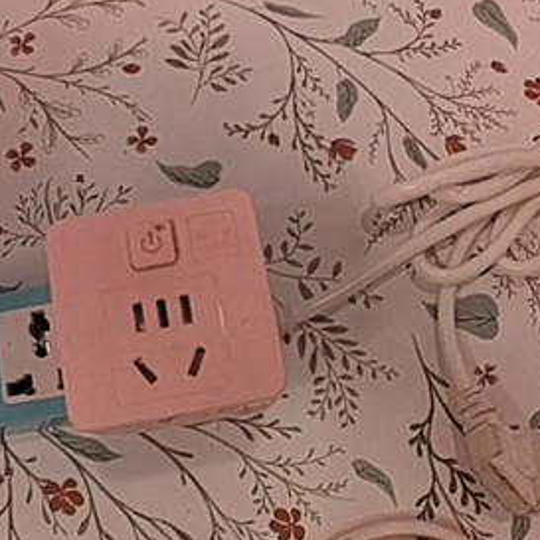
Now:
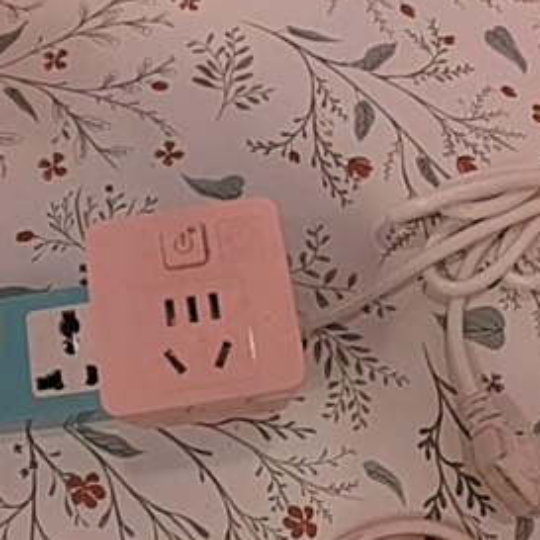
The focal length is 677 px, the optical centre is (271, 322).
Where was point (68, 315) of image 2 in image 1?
[37, 316]
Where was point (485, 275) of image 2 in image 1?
[477, 262]
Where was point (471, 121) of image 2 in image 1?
[460, 99]
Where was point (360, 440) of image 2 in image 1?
[349, 437]
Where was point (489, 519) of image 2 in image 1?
[484, 517]
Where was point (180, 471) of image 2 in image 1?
[161, 475]
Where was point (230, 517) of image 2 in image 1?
[214, 521]
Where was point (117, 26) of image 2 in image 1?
[86, 7]
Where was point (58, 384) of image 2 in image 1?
[29, 389]
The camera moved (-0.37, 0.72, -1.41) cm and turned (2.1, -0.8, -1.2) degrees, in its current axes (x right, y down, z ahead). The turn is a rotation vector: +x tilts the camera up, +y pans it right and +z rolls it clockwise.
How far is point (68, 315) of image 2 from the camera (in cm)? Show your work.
Same point in image 1: (37, 316)
Lens distortion: too large to triangulate
Estimated depth: about 25.0 cm
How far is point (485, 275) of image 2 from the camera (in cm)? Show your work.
Same point in image 1: (477, 262)
Lens distortion: too large to triangulate
Estimated depth: about 28.4 cm
